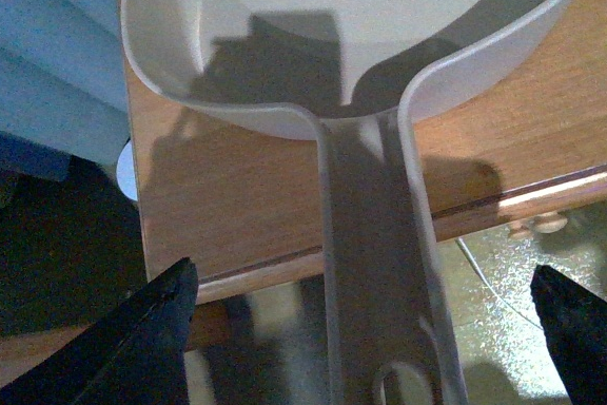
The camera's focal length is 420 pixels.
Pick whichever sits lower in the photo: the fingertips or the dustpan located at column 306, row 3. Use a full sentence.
In the photo, the fingertips appear lower than the dustpan located at column 306, row 3.
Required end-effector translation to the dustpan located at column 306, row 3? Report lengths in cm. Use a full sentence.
To touch the dustpan located at column 306, row 3, the robot must shift its gripper 1.9 centimeters to the left, 4.2 centimeters up and 16.9 centimeters forward.
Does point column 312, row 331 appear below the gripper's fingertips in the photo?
Yes.
